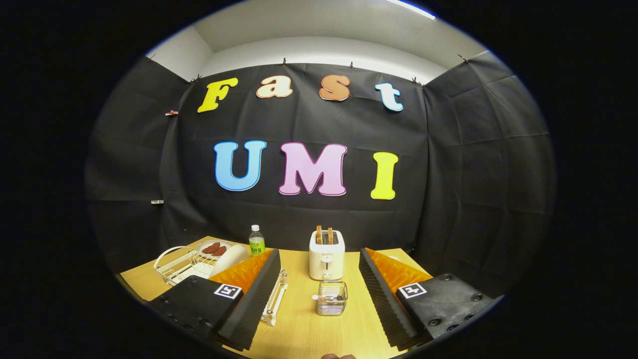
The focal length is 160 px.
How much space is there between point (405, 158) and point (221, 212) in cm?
113.0

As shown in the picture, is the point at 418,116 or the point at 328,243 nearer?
the point at 328,243

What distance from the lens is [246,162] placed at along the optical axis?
0.78 metres

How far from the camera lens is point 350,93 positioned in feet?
2.73

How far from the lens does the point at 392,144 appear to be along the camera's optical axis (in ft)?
2.83

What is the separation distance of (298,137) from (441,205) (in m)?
0.95

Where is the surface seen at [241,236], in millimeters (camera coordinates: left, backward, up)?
(462, -799, -323)

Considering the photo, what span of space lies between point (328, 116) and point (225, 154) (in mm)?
623

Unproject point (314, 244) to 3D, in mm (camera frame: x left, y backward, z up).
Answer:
(31, -525, -229)

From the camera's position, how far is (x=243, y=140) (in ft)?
2.56

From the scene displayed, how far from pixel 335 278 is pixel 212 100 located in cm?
131.8

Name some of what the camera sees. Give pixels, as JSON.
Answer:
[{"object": "spoon basket", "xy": [332, 298]}, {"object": "dish rack", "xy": [187, 264]}]

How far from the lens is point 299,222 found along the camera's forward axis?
81.9 cm

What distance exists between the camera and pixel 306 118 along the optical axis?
2.663ft

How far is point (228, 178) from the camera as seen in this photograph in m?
0.78

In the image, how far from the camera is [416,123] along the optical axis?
0.88m

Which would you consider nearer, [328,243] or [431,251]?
[328,243]
